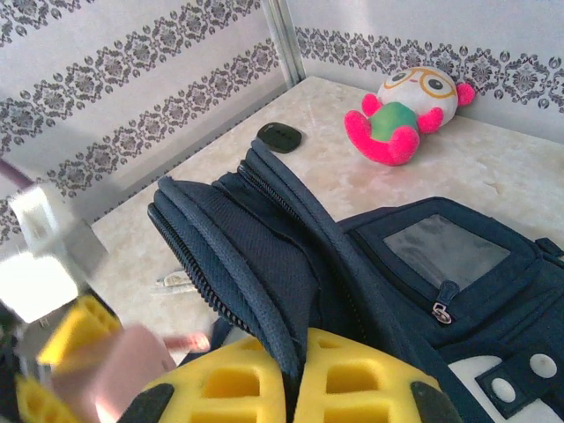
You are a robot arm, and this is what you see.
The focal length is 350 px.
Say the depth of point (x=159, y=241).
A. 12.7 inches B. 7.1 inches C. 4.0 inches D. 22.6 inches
D. 22.6 inches
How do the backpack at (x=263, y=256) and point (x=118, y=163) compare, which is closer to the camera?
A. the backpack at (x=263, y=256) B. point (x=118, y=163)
A. the backpack at (x=263, y=256)
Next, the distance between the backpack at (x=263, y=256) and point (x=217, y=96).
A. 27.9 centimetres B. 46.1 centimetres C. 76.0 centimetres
C. 76.0 centimetres
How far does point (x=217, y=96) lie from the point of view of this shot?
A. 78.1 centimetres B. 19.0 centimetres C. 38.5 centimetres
A. 78.1 centimetres
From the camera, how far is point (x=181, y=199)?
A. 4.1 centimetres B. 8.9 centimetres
B. 8.9 centimetres
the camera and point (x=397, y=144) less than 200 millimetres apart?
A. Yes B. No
B. No
